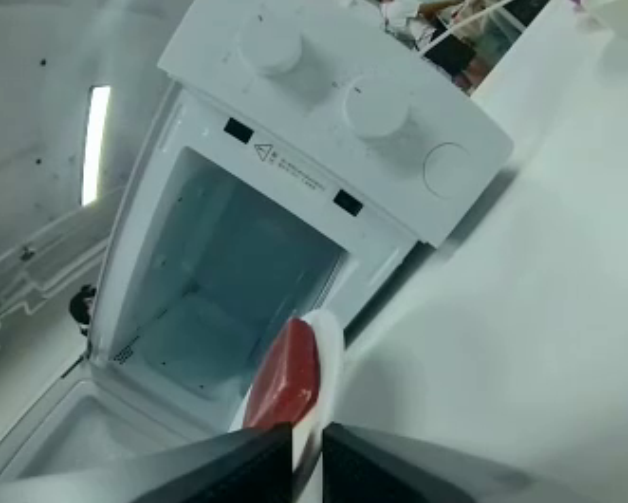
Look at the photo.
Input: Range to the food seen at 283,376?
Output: I'd say 13.2 cm.
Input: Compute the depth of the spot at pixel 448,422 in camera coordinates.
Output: About 11.6 cm from the camera.
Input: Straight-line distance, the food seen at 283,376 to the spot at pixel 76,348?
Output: approx 377.7 cm
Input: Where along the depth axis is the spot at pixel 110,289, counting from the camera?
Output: Maybe 26.1 cm.
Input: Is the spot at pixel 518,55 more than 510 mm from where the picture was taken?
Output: no
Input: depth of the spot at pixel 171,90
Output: It's roughly 20.3 cm from the lens.
